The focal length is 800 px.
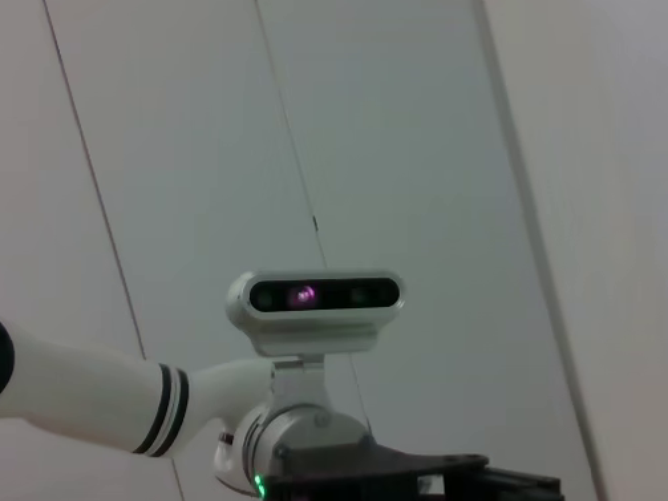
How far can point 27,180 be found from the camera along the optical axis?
4.355ft

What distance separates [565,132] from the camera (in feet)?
3.565

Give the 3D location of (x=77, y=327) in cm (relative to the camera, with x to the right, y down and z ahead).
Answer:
(-41.7, 12.6, 131.8)

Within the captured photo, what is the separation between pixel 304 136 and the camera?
1.355 m

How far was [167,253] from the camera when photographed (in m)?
1.340

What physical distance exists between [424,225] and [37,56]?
0.692m

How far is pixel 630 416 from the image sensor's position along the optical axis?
1.091 metres

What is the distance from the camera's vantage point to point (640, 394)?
1.034 metres

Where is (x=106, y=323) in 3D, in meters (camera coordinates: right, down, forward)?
(-0.371, 0.120, 1.323)

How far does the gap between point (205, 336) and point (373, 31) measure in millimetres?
581

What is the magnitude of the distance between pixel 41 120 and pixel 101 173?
0.416 ft

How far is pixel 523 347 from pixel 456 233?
0.218 meters

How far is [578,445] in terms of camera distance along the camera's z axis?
1.298 metres

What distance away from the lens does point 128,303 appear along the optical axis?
52.32 inches

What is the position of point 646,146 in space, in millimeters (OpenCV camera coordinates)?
(334, -111, 867)

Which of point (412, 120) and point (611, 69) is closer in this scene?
point (611, 69)

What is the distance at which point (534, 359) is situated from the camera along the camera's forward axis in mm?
1307

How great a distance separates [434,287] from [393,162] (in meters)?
0.220

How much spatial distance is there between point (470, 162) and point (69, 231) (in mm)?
668

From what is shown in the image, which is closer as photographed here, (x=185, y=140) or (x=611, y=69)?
(x=611, y=69)

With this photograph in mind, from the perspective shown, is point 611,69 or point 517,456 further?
point 517,456
